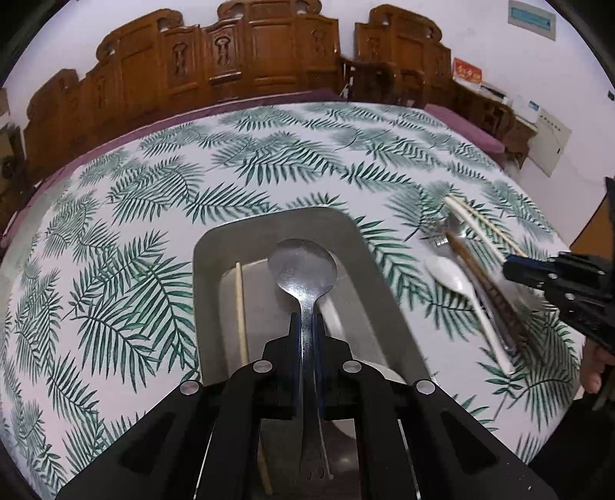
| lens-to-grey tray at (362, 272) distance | 7.1 in |
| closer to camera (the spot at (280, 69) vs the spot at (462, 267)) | The spot at (462, 267) |
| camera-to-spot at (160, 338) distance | 6.7 in |
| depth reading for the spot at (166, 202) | 10.8 in |
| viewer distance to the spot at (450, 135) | 18.6 in |
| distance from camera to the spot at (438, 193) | 11.8 in |
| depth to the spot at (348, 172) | 12.4 in |
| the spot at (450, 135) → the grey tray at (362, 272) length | 22.0 in |
